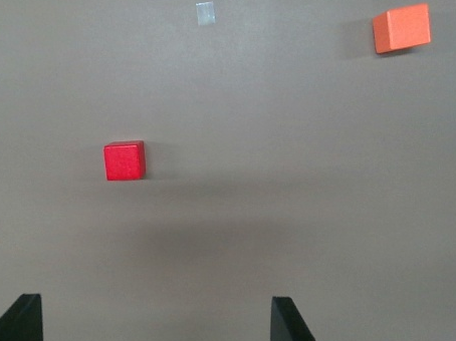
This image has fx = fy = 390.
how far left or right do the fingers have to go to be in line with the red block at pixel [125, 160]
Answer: 7.0 centimeters left.
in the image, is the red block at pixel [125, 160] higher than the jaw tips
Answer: Yes.
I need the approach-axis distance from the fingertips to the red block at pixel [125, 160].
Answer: About 37.8 centimeters.
